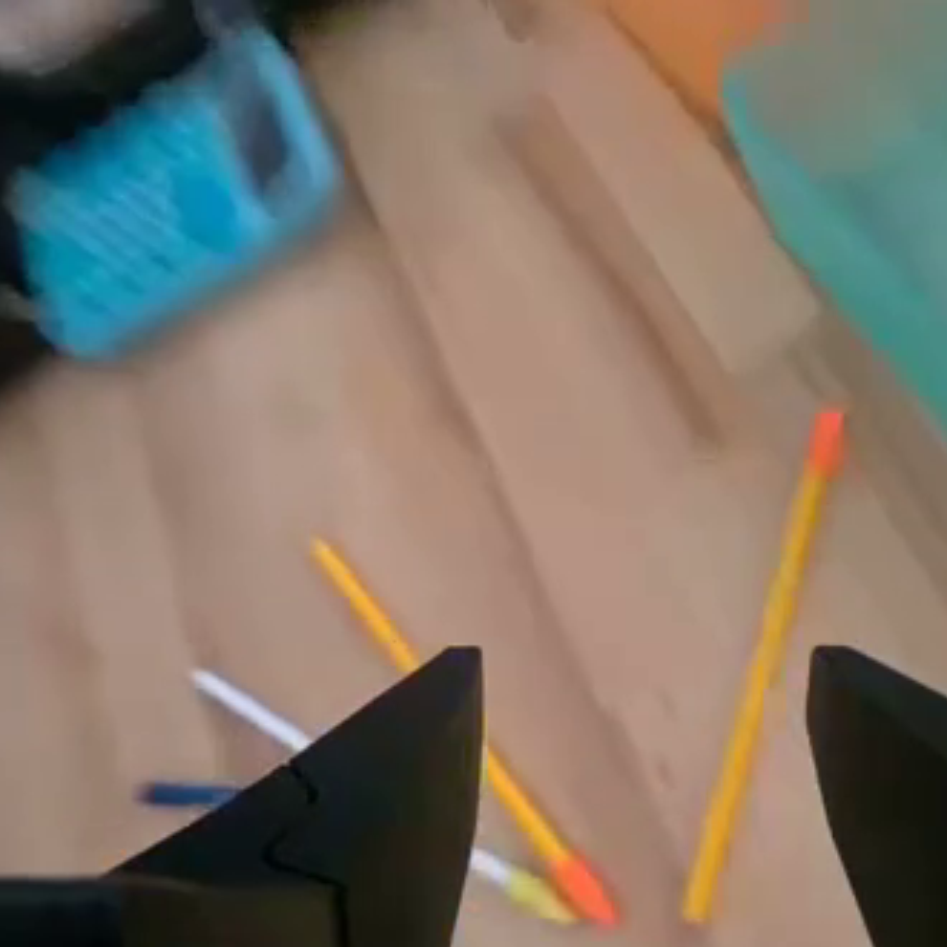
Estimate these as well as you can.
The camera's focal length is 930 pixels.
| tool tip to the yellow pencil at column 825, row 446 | 22.5 centimetres |
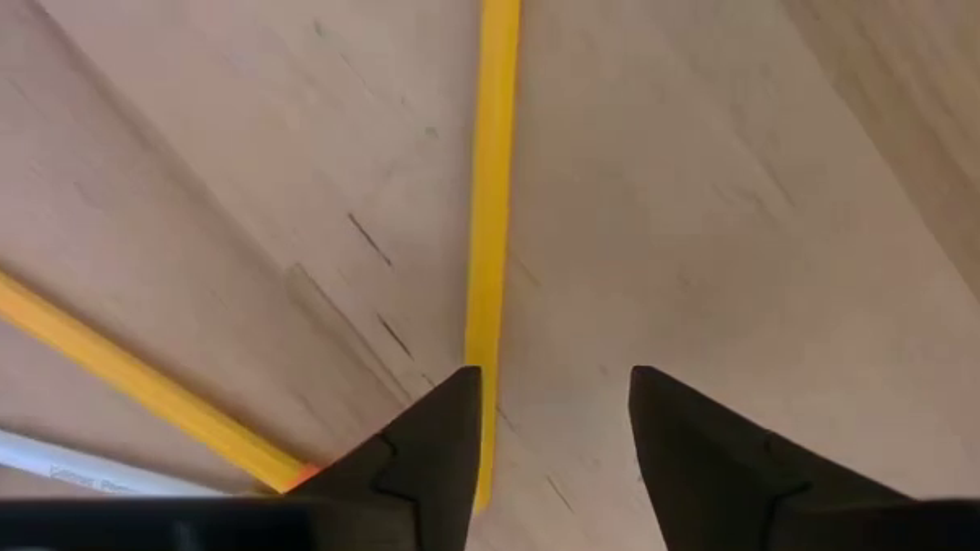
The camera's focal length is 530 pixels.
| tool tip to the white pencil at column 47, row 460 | 13.0 centimetres |
